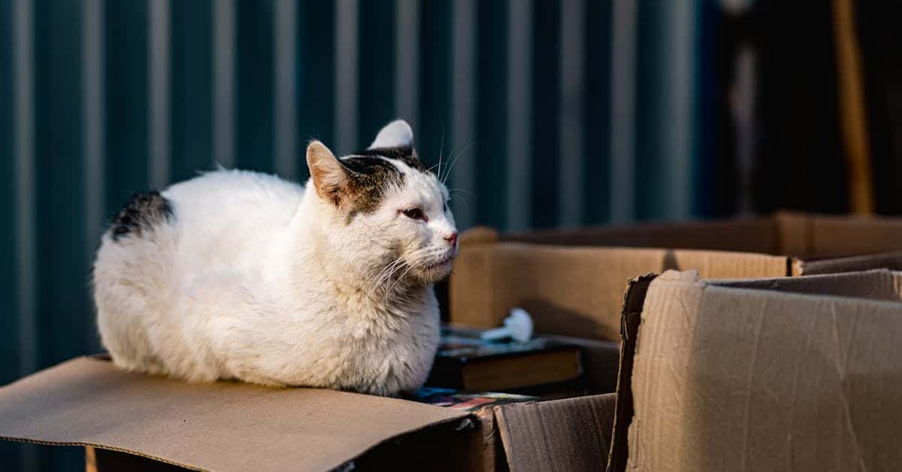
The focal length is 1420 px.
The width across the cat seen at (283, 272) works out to 0.19 m.
